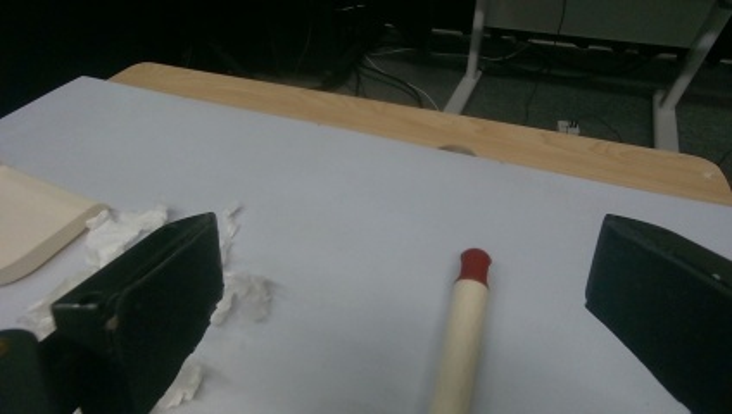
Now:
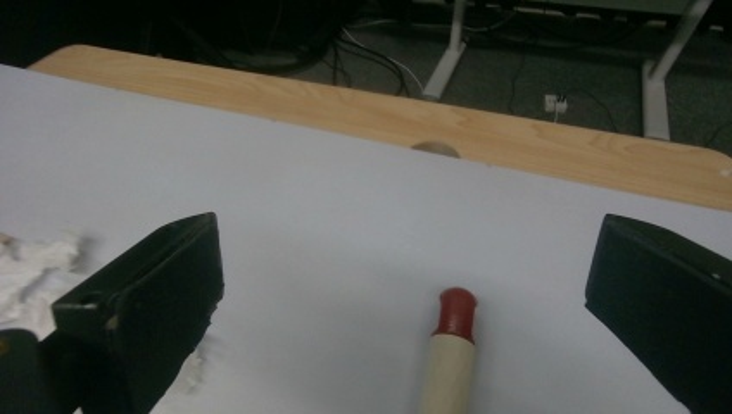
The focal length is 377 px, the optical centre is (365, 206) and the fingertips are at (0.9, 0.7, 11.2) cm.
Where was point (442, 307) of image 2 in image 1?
[462, 263]
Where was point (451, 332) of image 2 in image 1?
[470, 278]
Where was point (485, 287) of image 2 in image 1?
[498, 253]
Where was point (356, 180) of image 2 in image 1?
[389, 171]
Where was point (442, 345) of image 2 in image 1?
[463, 289]
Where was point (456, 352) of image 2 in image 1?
[474, 293]
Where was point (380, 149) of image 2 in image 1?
[409, 147]
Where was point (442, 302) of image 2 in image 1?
[462, 259]
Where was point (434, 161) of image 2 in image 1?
[454, 158]
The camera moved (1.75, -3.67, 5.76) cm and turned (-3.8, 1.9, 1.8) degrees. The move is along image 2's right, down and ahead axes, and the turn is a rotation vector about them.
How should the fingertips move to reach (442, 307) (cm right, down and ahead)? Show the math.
Same point in image 1: (462, 263)
Lens distortion: small
Without the rotation = (462, 263) rotated by (3.8, -1.9, -1.8) degrees = (449, 234)
Shift in y = 234 − 307 = -73 px
Pixels from centre = 234 − 206 = 28 px
Depth = (focal length × move down − pixels from centre × move ahead) / shift = (377 × (-3.67) − 28 × 5.76) / (-73) = (-1383.59 − 161.28) / (-73) = -1544.87 / (-73) = 21.2 cm
Right of the camera = (x − centre x) × depth / focal length = (442 − 365) × 21.2 / 377 = 4.3 cm
Down from the camera = (y − centre y) × depth / focal length = (307 − 206) × 21.2 / 377 = 5.7 cm
Offset = (right, down, depth) − fingertips = (4.3, 5.7, 21.2) − (0.9, 0.7, 11.2) = (3.4, 5.0, 10.0) cm
Between the fingers? no
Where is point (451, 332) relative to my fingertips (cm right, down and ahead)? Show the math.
Same point in image 1: (470, 278)
Lens distortion: small
Without the rotation = (470, 278) rotated by (3.8, -1.9, -1.8) degrees = (457, 249)
Shift in y = 249 − 332 = -83 px
Pixels from centre = 249 − 206 = 43 px
Depth = (focal length × move down − pixels from centre × move ahead) / shift = (377 × (-3.67) − 43 × 5.76) / (-83) = (-1383.59 − 247.68) / (-83) = -1631.27 / (-83) = 19.7 cm
Right of the camera = (x − centre x) × depth / focal length = (451 − 365) × 19.7 / 377 = 4.5 cm
Down from the camera = (y − centre y) × depth / focal length = (332 − 206) × 19.7 / 377 = 6.6 cm
Offset = (right, down, depth) − fingertips = (4.5, 6.6, 19.7) − (0.9, 0.7, 11.2) = (3.6, 5.9, 8.5) cm
Between the fingers? no
